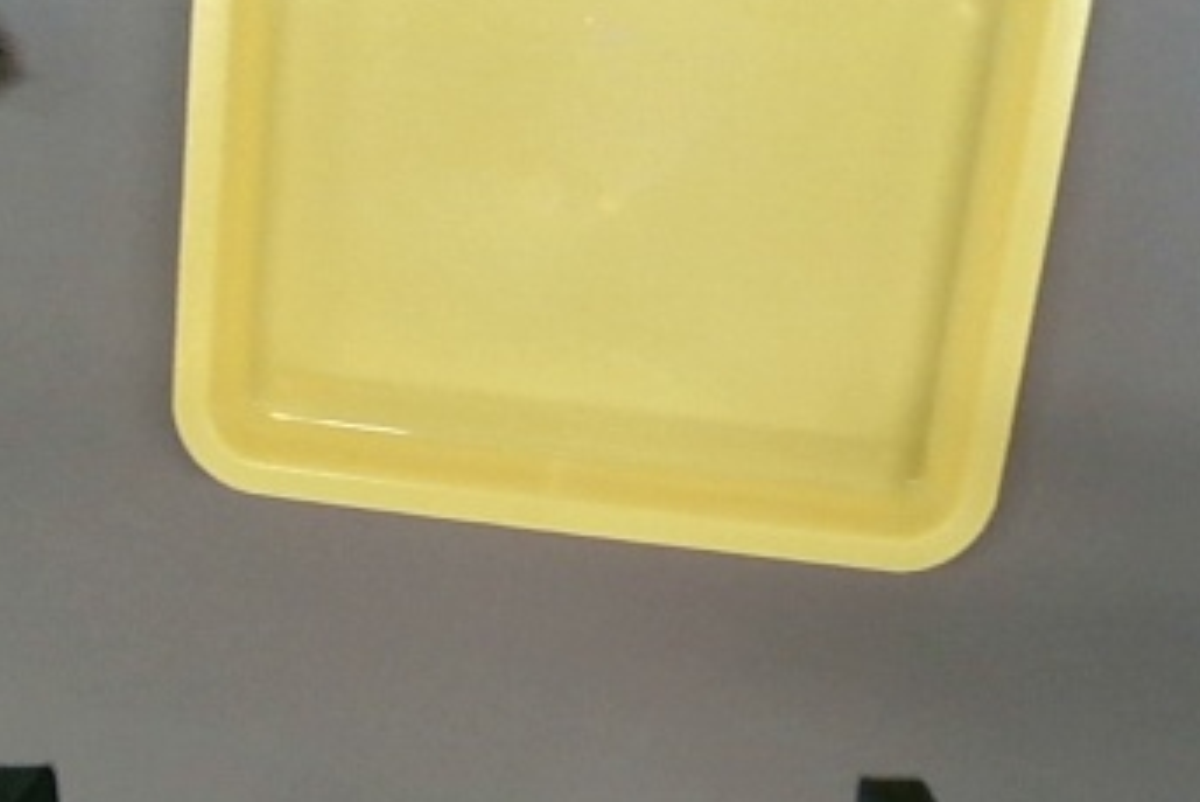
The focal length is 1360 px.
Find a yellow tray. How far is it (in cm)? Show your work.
Location: (624, 187)
Edge pixels: (187, 146), (1046, 245)
Size in the image = √((1046 - 187)² + (245 - 146)²) = 865 px
Actual size ≈ 33.9 cm
Distance from the camera = focal length × actual size / size in the image = 1360 × 33.9 / 865 = 53.3 cm
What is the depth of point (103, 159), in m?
0.561
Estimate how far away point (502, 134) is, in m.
0.551
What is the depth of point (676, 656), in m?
0.601
